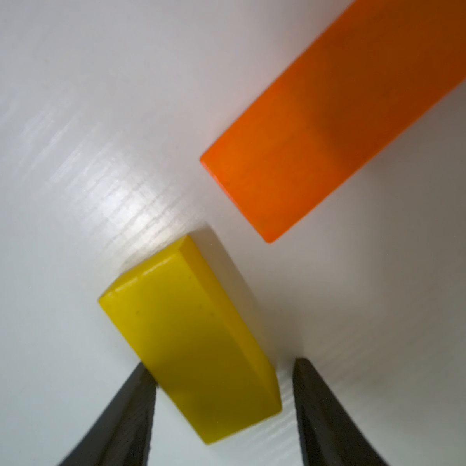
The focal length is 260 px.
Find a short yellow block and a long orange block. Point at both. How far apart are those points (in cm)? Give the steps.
Short yellow block: pixel (188, 335), depth ≈ 7.4 cm
Long orange block: pixel (362, 109), depth ≈ 6.2 cm
Gap across the image ≈ 7.0 cm
Depth gap = 7.4 - 6.2 = 1.2 cm
Total distance = √(gap across the image² + depth gap²) = √(7.0² + 1.2²) = 7.1 cm
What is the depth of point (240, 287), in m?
0.09
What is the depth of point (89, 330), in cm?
9.2
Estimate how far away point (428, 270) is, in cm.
8.5
